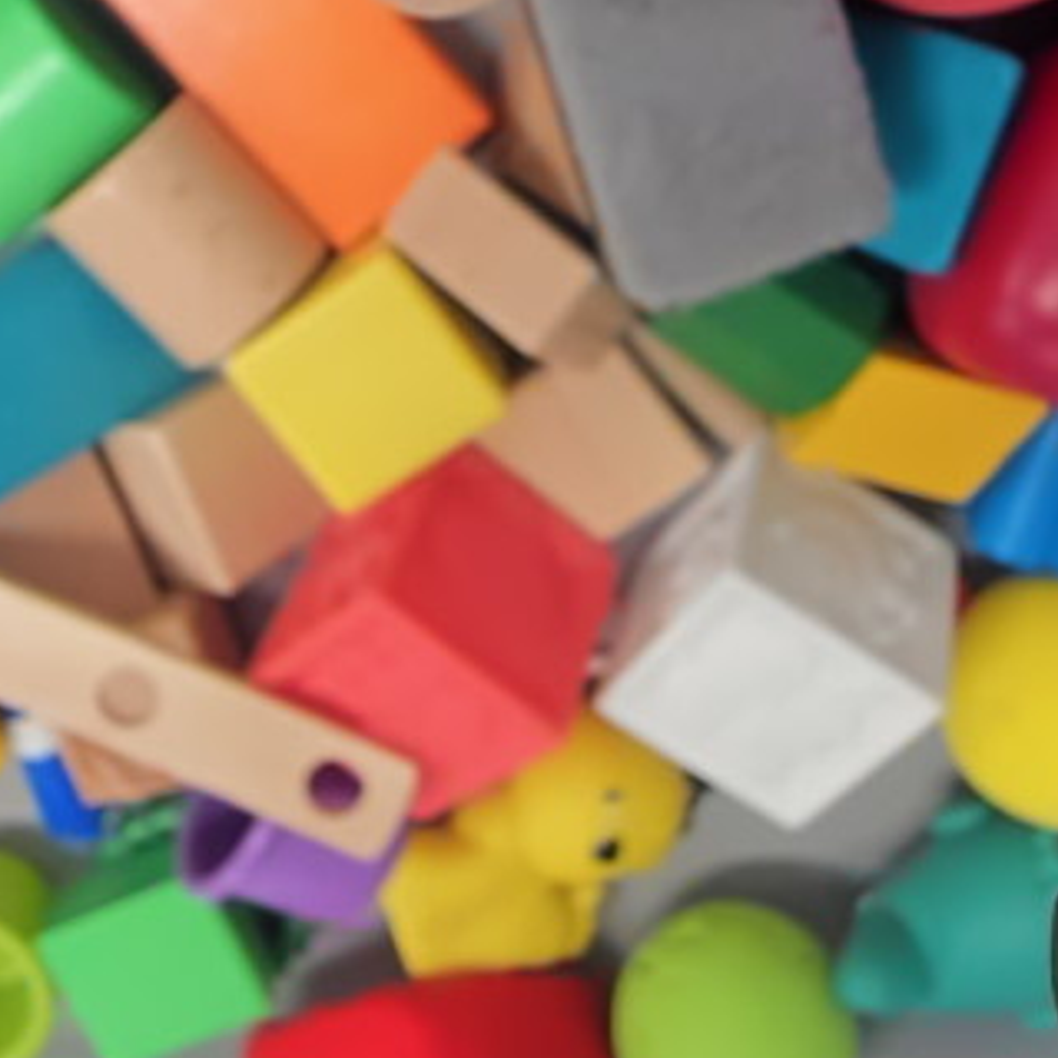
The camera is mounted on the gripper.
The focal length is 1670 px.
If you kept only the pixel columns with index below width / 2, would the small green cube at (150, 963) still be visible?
Yes
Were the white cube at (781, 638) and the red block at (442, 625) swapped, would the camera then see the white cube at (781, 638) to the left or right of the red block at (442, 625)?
Left
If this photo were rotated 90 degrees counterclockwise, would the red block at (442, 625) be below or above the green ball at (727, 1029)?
Below
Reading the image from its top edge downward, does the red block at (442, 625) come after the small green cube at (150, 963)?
No
